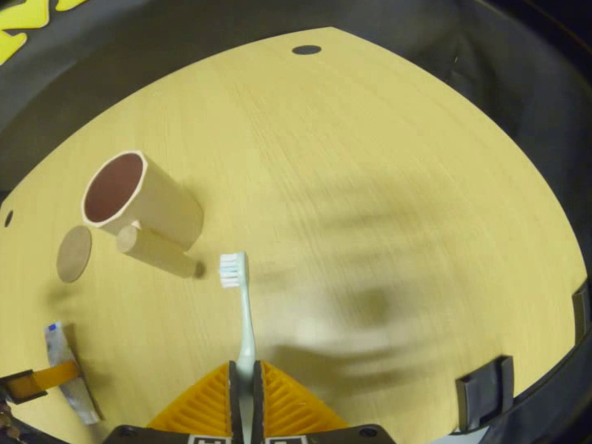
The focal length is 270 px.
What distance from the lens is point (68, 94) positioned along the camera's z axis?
14.47 inches

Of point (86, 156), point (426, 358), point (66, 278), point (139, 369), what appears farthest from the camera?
point (86, 156)

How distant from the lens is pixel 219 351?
0.209 metres

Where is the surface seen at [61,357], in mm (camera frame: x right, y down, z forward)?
(-299, 194, 195)

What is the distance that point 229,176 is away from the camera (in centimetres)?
29.9

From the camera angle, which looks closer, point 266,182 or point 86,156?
point 266,182

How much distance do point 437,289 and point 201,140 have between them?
35.0 cm

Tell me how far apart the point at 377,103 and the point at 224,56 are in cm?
38.1

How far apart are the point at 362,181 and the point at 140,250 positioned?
0.216 meters

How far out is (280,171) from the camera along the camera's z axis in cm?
28.7

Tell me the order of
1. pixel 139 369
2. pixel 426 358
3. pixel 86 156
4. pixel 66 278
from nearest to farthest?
1. pixel 426 358
2. pixel 139 369
3. pixel 66 278
4. pixel 86 156

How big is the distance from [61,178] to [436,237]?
26.55 inches

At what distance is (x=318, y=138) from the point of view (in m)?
0.301

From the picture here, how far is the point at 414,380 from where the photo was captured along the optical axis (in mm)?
171

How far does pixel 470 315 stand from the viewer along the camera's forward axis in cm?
18.7

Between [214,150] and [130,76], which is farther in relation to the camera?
[130,76]

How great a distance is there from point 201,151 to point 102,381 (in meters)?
0.371

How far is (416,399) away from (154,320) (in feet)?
0.910

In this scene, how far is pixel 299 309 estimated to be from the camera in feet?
0.714

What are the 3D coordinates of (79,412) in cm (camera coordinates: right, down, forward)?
(-26.7, 27.3, 16.0)

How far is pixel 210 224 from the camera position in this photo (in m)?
0.274

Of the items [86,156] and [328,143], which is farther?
[86,156]

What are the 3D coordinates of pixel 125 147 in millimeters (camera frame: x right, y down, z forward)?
(-291, -162, 382)
